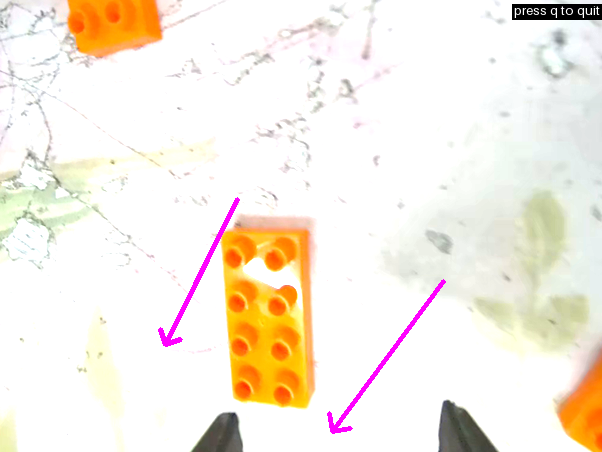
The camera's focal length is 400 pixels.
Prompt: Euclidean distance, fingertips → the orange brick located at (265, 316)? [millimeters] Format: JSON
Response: {"result_mm": 63}

